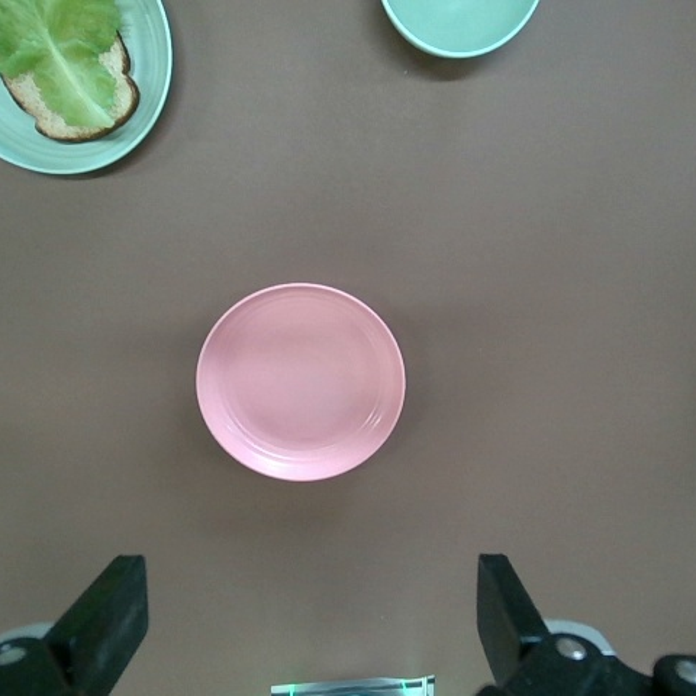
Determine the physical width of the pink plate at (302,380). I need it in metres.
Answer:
0.197 metres.
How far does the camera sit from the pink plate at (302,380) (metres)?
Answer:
0.558 metres.
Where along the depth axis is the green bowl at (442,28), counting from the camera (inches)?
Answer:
18.6 inches.
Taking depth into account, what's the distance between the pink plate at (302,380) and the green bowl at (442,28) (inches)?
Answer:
13.3 inches.
